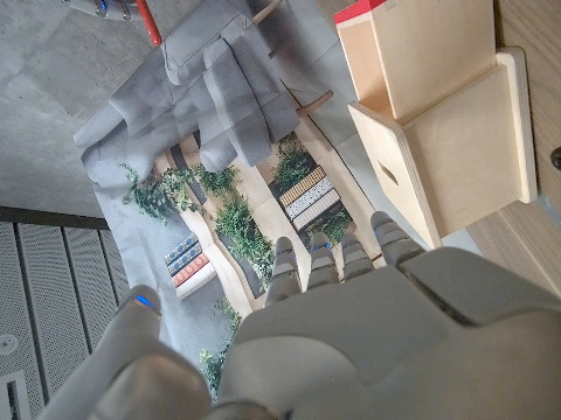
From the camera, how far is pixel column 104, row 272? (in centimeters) I'd say 151.7 centimeters.
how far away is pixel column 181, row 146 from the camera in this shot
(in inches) It's roughly 30.0 inches from the lens.
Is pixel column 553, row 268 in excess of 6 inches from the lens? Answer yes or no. Yes.
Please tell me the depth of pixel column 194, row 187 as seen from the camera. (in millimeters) About 717 millimeters.
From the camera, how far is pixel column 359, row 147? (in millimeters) 605 millimeters or so.
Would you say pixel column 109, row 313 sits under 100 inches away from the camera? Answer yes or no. Yes.
